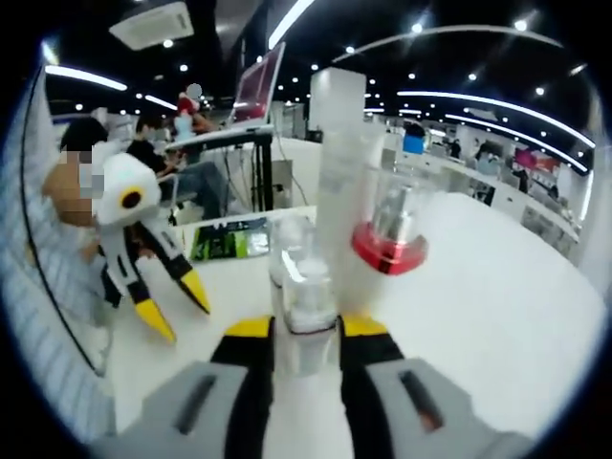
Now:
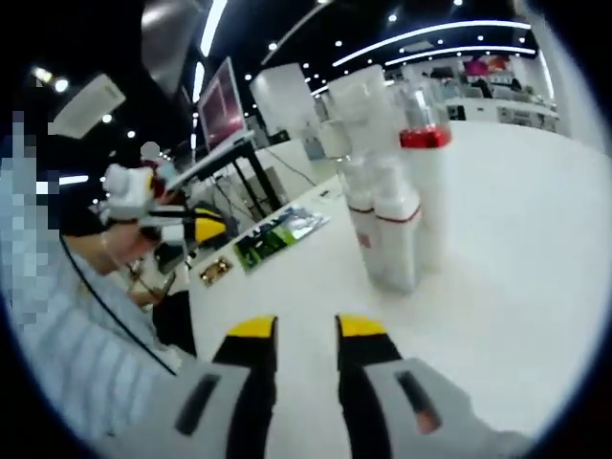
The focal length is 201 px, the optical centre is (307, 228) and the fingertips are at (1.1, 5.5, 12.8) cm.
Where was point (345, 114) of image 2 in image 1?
[327, 164]
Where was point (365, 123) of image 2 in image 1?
[338, 190]
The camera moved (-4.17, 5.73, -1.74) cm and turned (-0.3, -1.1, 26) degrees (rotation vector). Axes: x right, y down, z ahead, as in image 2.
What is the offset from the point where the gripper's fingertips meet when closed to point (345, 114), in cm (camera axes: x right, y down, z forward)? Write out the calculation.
Same point in image 1: (327, 164)
Lens distortion: too large to triangulate
Depth ≈ 16.0 cm
Right of the camera ≈ 3.5 cm
Down from the camera ≈ -10.4 cm
Offset = (right, down, depth) − fingertips = (3.5, -10.4, 16.0) − (1.1, 5.5, 12.8) = (2.4, -15.9, 3.2) cm
Between the fingers? no
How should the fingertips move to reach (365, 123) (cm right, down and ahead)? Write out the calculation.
Same point in image 1: (338, 190)
Lens distortion: too large to triangulate
Depth ≈ 15.1 cm
Right of the camera ≈ 5.0 cm
Down from the camera ≈ -9.0 cm
Offset = (right, down, depth) − fingertips = (5.0, -9.0, 15.1) − (1.1, 5.5, 12.8) = (3.9, -14.5, 2.3) cm
Between the fingers? no
